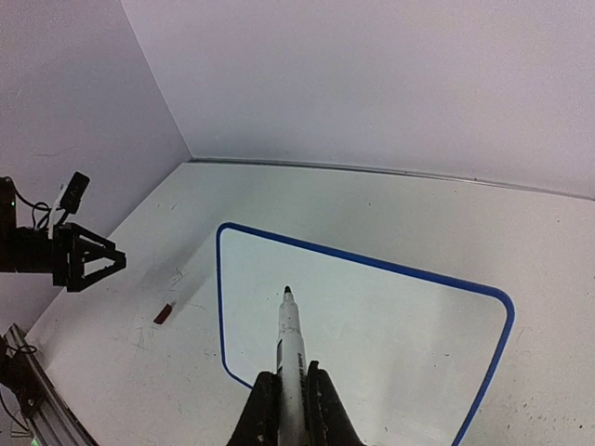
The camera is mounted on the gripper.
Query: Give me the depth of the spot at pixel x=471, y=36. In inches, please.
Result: 15.9 in.
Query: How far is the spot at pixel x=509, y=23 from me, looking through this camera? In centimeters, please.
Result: 35.2 cm.
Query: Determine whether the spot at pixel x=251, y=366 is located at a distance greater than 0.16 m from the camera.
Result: Yep.
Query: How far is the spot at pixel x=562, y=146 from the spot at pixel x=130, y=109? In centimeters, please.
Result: 104.6 cm.
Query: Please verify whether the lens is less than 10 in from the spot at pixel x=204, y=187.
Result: Nope.
